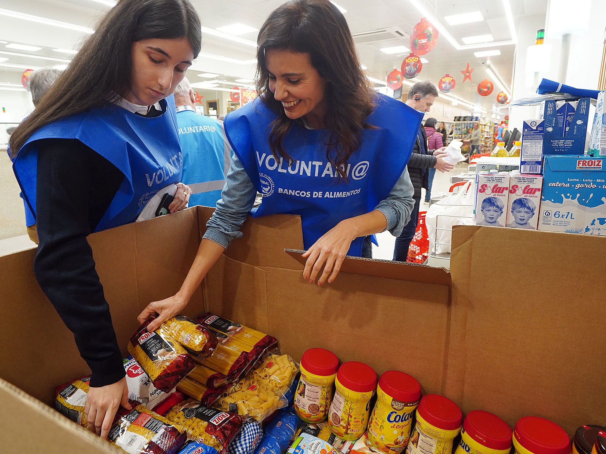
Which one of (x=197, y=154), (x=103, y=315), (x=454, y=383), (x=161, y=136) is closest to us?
(x=103, y=315)

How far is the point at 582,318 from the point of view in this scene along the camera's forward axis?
2.66 feet

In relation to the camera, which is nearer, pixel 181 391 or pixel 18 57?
pixel 181 391

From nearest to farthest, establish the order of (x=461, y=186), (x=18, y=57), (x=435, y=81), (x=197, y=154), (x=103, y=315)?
(x=103, y=315), (x=197, y=154), (x=461, y=186), (x=18, y=57), (x=435, y=81)

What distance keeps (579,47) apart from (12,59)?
1299 cm

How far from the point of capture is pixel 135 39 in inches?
37.2

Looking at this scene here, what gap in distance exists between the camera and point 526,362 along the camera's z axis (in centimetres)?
88

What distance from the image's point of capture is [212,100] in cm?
1866

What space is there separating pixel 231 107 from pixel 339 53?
13.9m

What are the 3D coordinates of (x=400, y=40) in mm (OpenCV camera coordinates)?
(2620, -5026, 10614)

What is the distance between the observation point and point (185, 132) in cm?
214

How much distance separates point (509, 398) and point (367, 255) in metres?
1.18

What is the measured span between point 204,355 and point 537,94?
1.39 metres

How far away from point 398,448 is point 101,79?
3.66ft

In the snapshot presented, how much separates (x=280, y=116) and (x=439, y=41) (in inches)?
435

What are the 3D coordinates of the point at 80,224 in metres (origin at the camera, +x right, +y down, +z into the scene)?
(-0.45, 0.00, 0.79)

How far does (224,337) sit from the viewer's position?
1162 millimetres

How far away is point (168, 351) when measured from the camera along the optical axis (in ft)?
3.26

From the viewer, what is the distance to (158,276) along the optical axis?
1.18 m

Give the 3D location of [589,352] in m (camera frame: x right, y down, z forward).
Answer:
(0.59, 0.26, 0.82)

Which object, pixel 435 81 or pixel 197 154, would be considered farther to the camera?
pixel 435 81

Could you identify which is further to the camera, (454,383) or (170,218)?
(170,218)

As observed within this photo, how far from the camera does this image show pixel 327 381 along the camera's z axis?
3.32ft
